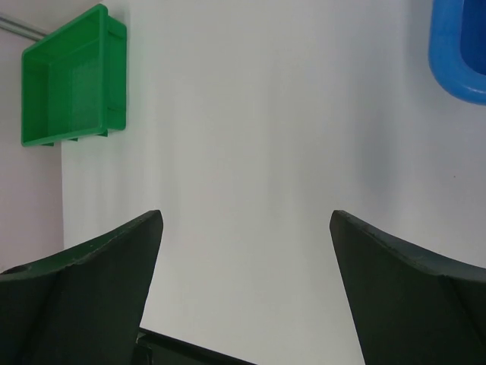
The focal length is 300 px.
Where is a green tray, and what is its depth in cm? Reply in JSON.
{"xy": [74, 68], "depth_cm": 70.4}
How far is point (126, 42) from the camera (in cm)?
58.7
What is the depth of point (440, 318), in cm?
6.7
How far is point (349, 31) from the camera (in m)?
0.345
